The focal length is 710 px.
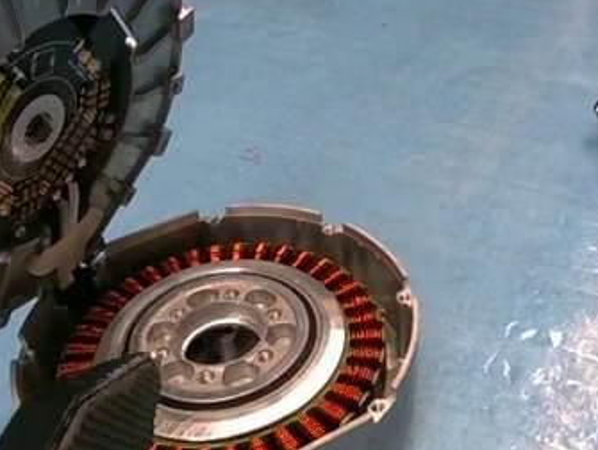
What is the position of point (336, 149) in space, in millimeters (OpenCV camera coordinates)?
(16, -31, 296)

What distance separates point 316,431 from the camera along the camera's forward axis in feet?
0.471

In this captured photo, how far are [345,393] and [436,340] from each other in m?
0.058

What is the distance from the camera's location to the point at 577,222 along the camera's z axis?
24.2cm

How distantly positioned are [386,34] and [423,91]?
6.7cm

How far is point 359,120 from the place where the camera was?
1.026ft

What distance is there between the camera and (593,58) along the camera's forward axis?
0.346 m

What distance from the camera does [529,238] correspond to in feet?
0.778

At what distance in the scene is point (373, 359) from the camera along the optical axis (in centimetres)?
15.9

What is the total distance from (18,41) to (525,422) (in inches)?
5.73

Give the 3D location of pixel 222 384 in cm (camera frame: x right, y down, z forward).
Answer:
(-1.7, 3.5, 15.4)

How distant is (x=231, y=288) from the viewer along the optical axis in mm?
181

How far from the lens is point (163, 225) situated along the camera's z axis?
0.659 ft

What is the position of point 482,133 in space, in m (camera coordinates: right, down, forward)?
(0.078, -0.038, 0.298)

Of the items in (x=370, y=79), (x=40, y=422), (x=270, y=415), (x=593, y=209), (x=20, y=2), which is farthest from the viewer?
(x=370, y=79)

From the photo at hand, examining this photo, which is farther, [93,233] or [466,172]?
[466,172]

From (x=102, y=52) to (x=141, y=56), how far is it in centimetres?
1.1

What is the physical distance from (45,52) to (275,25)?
0.274 metres

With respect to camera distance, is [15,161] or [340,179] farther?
[340,179]

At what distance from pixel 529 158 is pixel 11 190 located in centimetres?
20.0

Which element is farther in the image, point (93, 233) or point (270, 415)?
point (93, 233)

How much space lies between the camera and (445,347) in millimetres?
199

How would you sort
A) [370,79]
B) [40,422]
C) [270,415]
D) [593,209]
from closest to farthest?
[40,422], [270,415], [593,209], [370,79]
